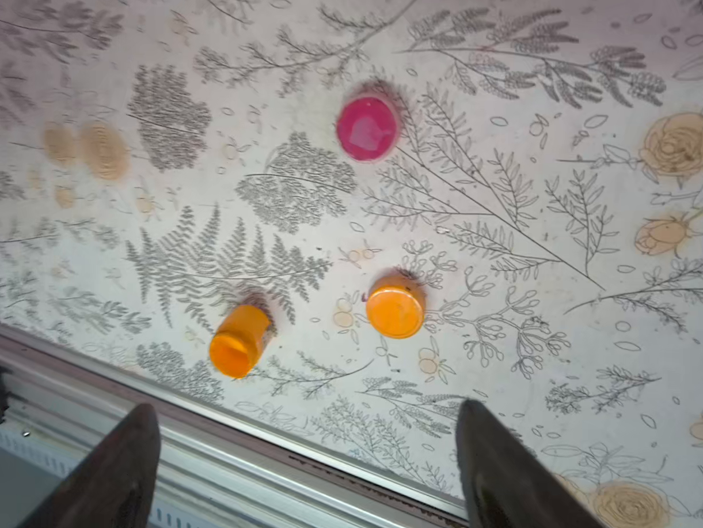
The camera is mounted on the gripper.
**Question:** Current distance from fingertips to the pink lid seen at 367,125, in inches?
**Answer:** About 6in from the pink lid seen at 367,125.

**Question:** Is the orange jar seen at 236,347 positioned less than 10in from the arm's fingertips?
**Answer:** yes

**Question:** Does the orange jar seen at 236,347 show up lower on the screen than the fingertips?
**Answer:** No.

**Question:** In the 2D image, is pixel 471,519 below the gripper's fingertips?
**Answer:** Yes.

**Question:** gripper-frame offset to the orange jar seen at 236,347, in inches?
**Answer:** You'd move 2in to the left, 4in down and 5in forward.

